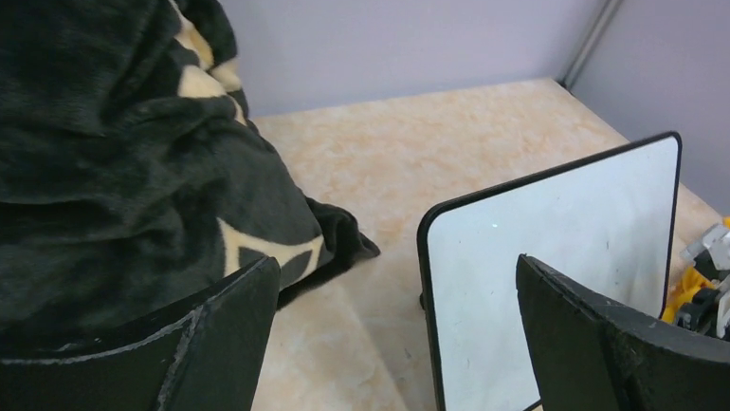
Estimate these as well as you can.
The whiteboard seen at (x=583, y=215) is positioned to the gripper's right.
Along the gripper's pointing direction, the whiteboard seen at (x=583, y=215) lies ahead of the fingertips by 0.13 m.
